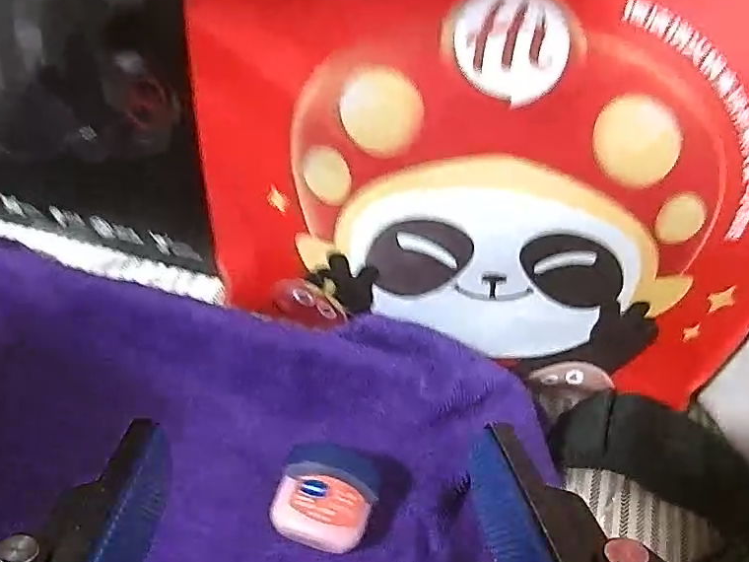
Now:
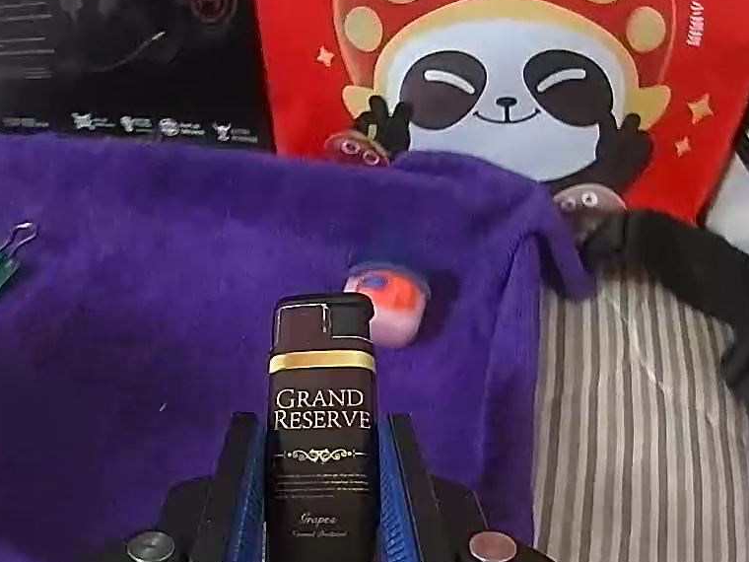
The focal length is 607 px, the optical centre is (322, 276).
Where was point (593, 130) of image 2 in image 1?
[592, 313]
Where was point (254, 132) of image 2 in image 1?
[197, 251]
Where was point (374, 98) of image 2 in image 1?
[335, 255]
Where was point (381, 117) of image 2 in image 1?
[341, 276]
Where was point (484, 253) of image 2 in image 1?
[444, 450]
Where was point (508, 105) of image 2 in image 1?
[495, 282]
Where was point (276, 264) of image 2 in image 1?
[207, 434]
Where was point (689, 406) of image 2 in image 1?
out of view
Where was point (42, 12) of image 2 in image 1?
out of view
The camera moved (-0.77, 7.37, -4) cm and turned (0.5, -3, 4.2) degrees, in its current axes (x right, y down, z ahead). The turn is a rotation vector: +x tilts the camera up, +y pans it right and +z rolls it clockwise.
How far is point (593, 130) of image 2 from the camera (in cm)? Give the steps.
In image 1: (592, 313)
Lens distortion: too large to triangulate
Depth by eye ≈ 24.7 cm
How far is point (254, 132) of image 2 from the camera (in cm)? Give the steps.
In image 1: (197, 251)
Lens distortion: small
Without the rotation = (197, 251) rotated by (-0.5, 3, -4.2) degrees = (229, 264)
Shift in y = 264 - 132 = 132 px
Pixels from centre = 264 - 276 = -12 px
Depth = (focal length · move down - pixels from centre · move ahead) / shift = (607 · 7.37 - (-12) · (-4)) / 132 = (4473.59 - 48) / 132 = 4425.59 / 132 = 33.5 cm
